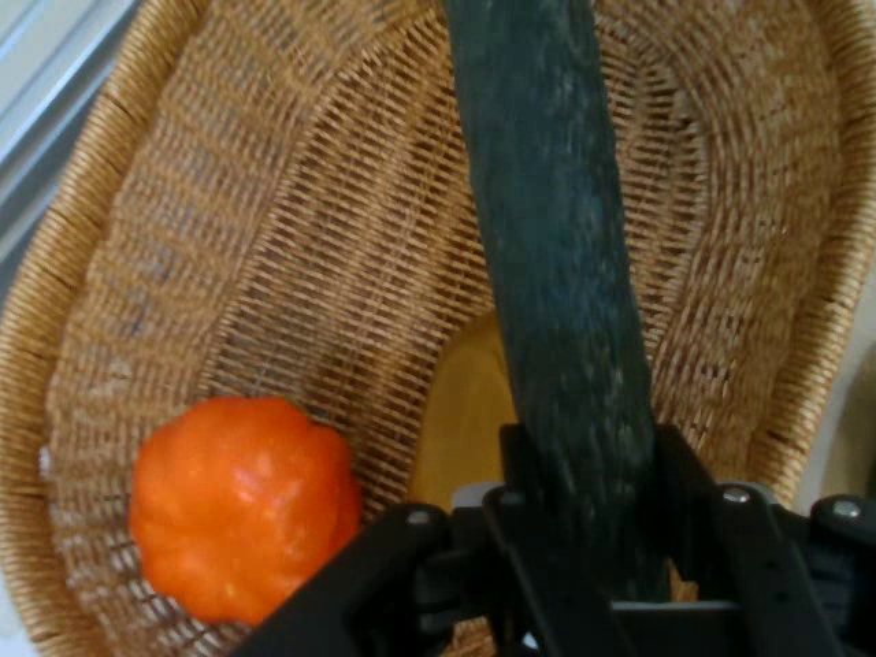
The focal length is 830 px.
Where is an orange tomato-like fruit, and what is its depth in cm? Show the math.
Location: (240, 501)
Edge pixels: (148, 581), (322, 424)
Apparent span = sqrt((322 - 148)**2 + (581 - 424)**2) = 234 px
True span ~ 7.8 cm
Distance from the camera = focal length * true span / apparent span = 830 * 7.8 / 234 = 27.7 cm
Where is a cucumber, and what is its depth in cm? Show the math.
Location: (555, 273)
Edge pixels: (499, 309), (632, 287)
Apparent span = sqrt((632 - 499)**2 + (309 - 287)**2) = 135 px
True span ~ 2.7 cm
Distance from the camera = focal length * true span / apparent span = 830 * 2.7 / 135 = 16.6 cm
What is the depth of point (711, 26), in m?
0.324
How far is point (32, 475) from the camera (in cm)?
31.4
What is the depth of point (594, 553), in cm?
16.0
